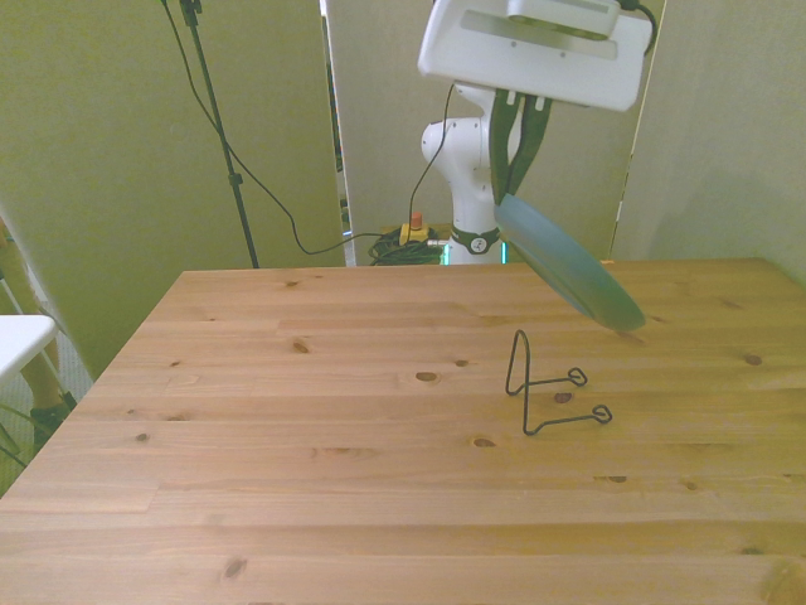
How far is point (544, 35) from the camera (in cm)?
41.8
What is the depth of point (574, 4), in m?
0.406
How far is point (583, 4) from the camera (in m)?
0.411
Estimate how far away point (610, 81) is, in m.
0.428
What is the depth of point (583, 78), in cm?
42.6
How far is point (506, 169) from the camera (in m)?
0.450
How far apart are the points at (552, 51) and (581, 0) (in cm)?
4.7
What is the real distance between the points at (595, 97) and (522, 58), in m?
0.074
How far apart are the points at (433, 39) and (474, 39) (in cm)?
3.4
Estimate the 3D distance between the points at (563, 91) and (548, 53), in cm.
3.4
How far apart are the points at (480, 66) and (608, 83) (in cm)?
11.5
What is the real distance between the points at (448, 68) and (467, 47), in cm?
2.3
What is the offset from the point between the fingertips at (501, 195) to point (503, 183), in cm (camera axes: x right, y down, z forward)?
-0.2, -0.9, -1.4
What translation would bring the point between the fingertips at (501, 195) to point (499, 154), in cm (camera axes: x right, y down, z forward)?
-0.7, -3.3, -2.1
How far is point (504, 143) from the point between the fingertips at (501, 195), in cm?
4.9
